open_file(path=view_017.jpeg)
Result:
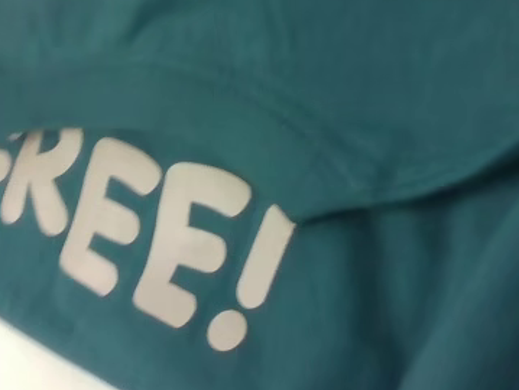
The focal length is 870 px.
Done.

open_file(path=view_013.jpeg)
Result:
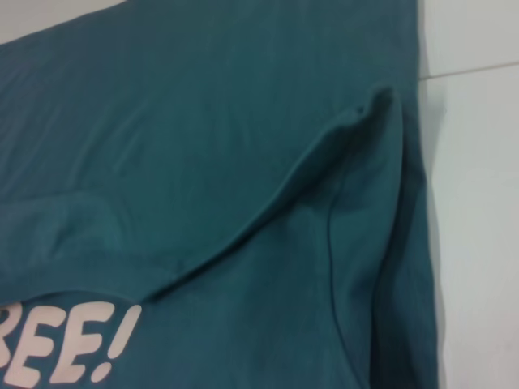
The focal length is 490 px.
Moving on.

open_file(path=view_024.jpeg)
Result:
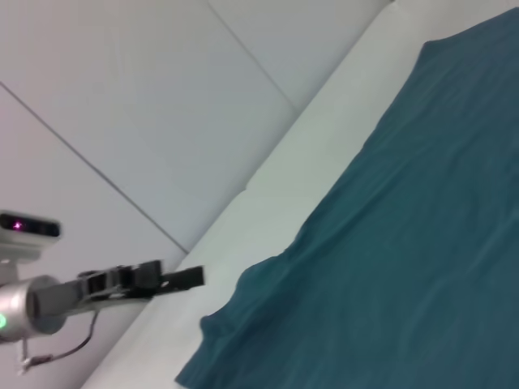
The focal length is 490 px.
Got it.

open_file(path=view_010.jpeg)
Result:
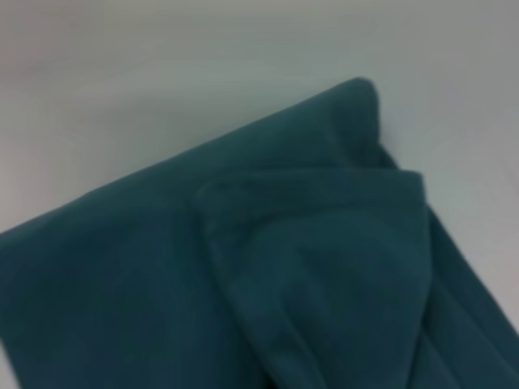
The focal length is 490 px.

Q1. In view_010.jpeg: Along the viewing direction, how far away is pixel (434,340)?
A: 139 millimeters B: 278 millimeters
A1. B

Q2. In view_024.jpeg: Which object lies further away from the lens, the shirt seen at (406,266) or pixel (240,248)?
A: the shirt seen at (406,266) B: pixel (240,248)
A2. B

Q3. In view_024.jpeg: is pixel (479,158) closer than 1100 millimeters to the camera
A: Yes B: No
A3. A

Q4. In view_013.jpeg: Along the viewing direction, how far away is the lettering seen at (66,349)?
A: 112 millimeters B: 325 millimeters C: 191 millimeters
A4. B

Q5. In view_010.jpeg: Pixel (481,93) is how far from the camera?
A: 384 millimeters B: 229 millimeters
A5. A

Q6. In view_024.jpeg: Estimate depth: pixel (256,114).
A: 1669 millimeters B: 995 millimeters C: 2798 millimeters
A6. B

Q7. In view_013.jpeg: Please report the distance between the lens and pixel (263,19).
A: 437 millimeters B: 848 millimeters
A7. A

